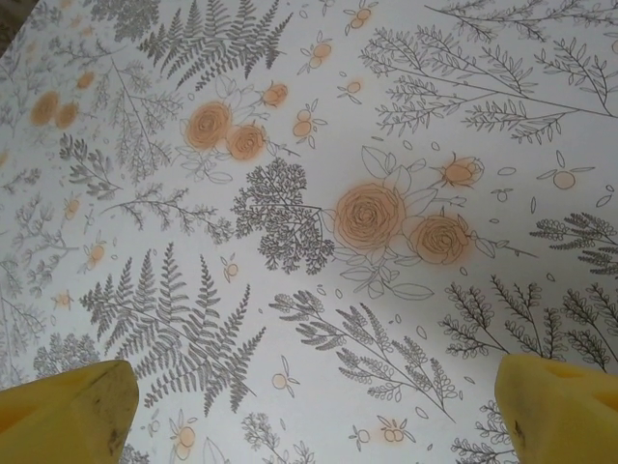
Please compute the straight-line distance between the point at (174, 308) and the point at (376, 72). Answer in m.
0.201 meters
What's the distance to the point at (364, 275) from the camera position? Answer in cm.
20.4 centimeters
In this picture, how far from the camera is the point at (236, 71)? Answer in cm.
28.7 centimeters
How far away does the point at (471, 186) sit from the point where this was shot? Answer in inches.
7.7 inches
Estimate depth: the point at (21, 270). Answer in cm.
31.6 centimeters
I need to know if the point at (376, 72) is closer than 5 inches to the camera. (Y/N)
N
